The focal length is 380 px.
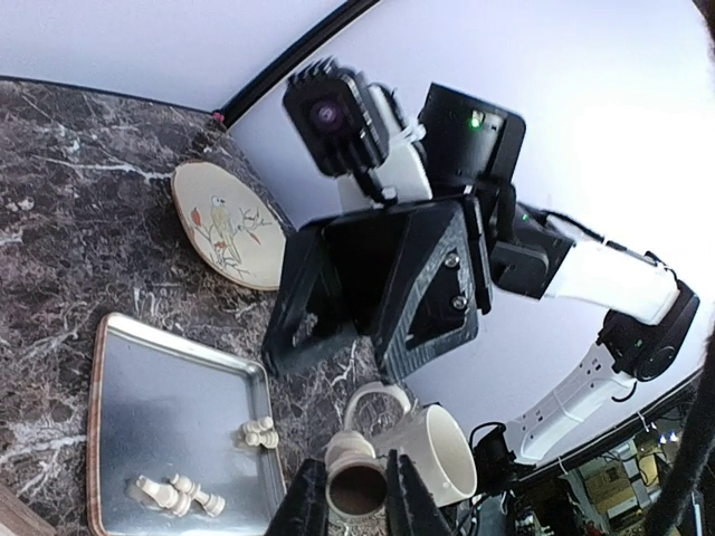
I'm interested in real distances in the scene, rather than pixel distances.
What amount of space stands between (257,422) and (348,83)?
0.922ft

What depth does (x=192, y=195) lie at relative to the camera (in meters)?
0.432

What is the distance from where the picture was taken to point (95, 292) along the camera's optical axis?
0.264 meters

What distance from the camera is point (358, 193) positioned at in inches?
7.98

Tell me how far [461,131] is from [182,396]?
0.943ft

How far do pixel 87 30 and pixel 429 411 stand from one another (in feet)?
1.814

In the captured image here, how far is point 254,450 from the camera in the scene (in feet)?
1.019

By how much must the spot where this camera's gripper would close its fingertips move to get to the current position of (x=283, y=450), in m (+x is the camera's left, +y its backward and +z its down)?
(0.064, -0.245, 0.120)

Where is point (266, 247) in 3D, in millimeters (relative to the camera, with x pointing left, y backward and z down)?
(110, -512, -30)

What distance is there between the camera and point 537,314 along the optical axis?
2.097 ft

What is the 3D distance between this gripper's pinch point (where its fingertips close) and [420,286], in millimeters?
74

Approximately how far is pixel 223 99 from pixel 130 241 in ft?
1.553

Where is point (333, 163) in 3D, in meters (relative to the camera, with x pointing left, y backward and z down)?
(0.007, -0.175, -0.050)

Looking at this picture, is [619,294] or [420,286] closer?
[420,286]

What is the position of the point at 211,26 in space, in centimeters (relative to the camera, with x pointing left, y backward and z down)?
(20.1, -46.5, -36.0)

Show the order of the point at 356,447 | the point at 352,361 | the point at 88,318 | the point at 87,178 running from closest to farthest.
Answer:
1. the point at 356,447
2. the point at 88,318
3. the point at 87,178
4. the point at 352,361

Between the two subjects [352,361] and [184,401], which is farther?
[352,361]

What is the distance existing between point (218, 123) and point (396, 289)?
62.1 cm

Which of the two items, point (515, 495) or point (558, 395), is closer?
point (558, 395)

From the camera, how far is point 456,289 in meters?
0.170

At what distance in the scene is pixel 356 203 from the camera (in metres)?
0.208

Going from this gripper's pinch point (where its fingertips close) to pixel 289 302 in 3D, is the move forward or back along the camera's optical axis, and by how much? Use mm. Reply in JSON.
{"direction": "forward", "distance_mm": 68}

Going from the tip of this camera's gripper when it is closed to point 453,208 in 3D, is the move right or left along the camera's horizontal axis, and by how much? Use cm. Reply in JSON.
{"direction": "right", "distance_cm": 4.4}

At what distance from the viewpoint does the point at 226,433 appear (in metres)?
0.297

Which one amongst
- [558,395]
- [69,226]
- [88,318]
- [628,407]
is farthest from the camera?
[628,407]

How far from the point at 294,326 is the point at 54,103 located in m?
0.394

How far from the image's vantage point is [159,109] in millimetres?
490
